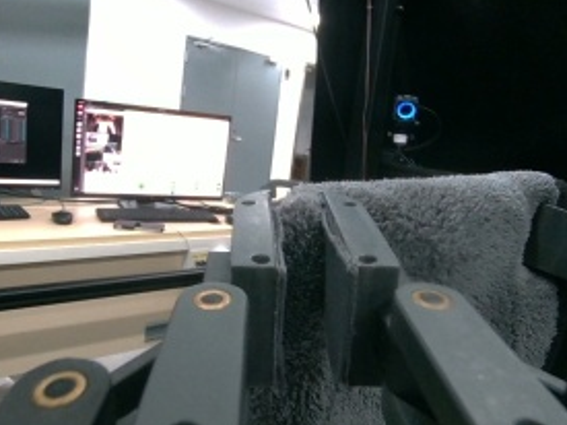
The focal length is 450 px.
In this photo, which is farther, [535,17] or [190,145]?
[190,145]

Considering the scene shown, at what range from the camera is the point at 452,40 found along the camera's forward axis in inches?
53.16

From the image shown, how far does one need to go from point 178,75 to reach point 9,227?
143.19 inches

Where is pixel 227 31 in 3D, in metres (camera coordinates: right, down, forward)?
(-0.613, -1.972, 4.792)

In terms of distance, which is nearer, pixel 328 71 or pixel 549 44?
pixel 549 44

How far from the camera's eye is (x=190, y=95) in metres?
4.75

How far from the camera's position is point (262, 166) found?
553.1 centimetres

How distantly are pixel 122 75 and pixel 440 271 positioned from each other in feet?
15.01

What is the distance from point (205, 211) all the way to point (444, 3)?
3.526 feet

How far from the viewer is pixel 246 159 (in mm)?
5358

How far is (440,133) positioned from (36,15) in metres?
1.48

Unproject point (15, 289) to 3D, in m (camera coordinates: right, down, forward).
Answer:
(-0.568, 0.164, 0.901)

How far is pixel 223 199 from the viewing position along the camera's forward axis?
191.6 cm

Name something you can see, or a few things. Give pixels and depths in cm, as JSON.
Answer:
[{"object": "monitors", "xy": [34, 143], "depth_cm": 146.8}]

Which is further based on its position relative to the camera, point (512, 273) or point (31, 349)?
point (31, 349)

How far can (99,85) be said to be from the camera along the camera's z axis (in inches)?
161.45

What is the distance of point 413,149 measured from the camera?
148.8cm

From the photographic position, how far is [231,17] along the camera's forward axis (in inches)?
188.19
